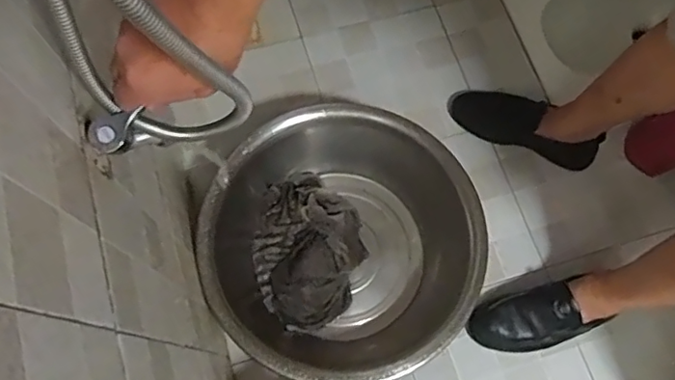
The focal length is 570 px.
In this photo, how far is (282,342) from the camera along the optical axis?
38.49 inches

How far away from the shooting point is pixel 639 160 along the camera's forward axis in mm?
1090

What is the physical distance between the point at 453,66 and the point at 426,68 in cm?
6.2

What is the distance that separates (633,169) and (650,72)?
0.28 metres

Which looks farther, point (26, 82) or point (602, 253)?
point (602, 253)

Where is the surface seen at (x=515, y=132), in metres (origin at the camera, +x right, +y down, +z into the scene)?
(0.349, -0.112, 1.112)

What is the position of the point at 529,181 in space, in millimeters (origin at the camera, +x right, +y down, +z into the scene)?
(376, -16, 1109)

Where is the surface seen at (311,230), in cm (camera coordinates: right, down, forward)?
(-4.6, 7.2, 101.7)

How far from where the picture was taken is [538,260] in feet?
3.46

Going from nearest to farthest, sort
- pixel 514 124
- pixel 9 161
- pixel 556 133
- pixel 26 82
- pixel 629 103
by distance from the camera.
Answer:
pixel 9 161 < pixel 26 82 < pixel 629 103 < pixel 556 133 < pixel 514 124

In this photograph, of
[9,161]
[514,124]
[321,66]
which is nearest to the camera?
[9,161]

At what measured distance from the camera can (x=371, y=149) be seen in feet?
3.51

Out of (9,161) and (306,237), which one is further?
(306,237)

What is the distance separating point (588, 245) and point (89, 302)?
3.022ft

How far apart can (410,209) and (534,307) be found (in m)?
0.28

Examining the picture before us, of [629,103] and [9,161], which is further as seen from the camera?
[629,103]

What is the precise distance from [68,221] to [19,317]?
4.59 inches

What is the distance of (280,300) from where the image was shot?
99.2cm

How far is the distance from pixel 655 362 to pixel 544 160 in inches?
16.08

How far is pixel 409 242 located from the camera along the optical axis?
3.440 ft

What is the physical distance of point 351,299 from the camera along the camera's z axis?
1.01 metres

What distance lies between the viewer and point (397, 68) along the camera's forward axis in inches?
52.08

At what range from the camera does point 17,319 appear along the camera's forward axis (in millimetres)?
286
